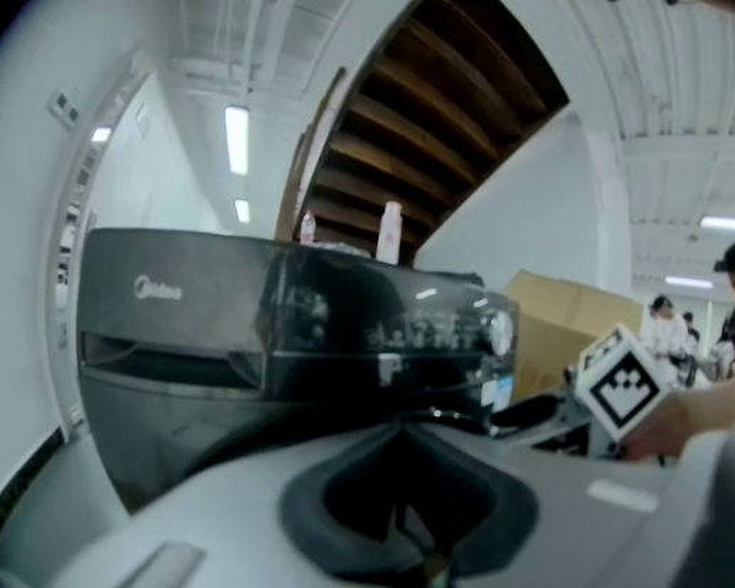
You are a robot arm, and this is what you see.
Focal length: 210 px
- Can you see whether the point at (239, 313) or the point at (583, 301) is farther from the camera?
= point at (583, 301)
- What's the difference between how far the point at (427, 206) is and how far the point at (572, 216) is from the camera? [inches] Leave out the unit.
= 35.4
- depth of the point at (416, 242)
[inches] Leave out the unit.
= 84.6
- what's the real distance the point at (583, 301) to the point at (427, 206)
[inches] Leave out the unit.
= 62.2
